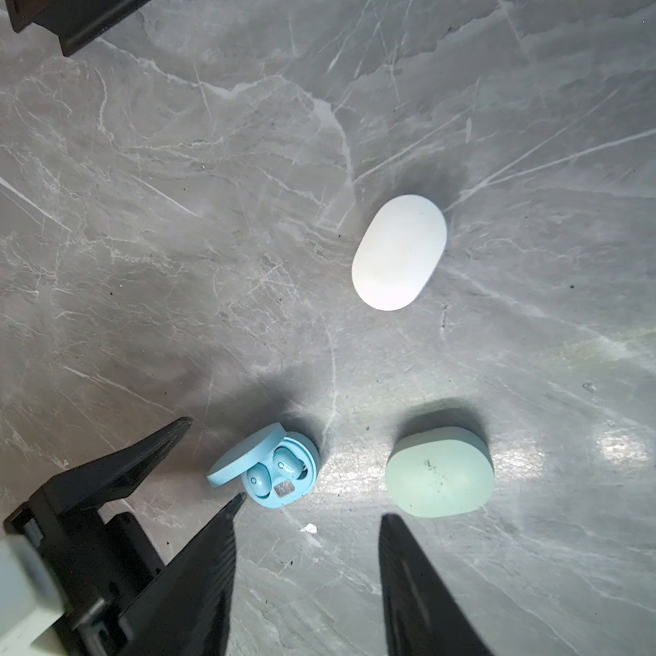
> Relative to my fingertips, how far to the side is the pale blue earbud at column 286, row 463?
1.0 cm left
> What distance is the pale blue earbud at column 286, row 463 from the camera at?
~24.5 cm
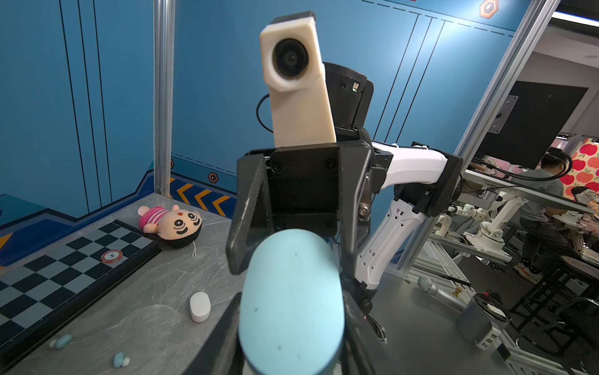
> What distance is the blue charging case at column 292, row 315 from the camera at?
~7.6 cm
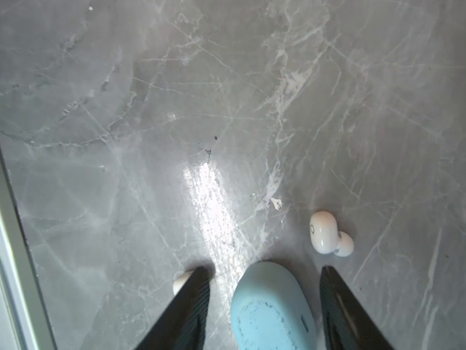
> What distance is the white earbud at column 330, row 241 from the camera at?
~13.0 cm
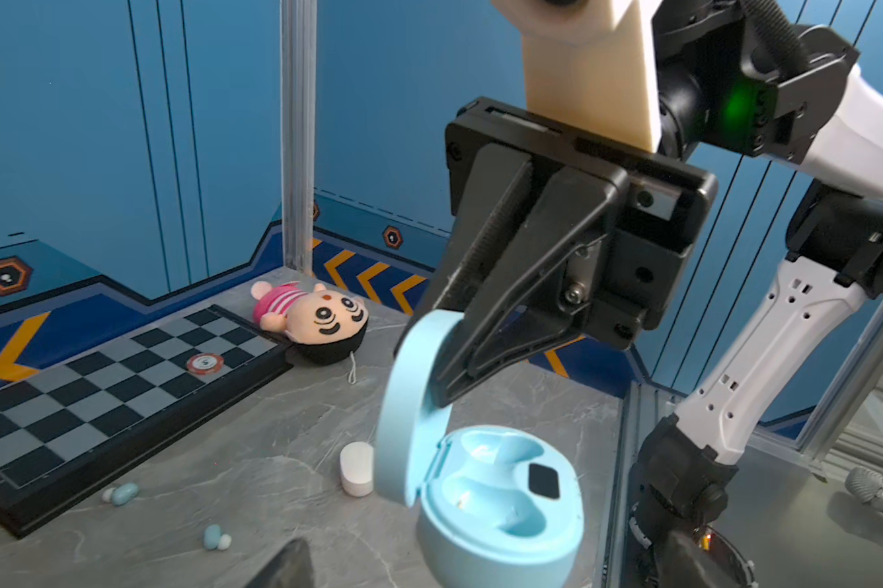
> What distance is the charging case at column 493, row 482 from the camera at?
~11.5 cm
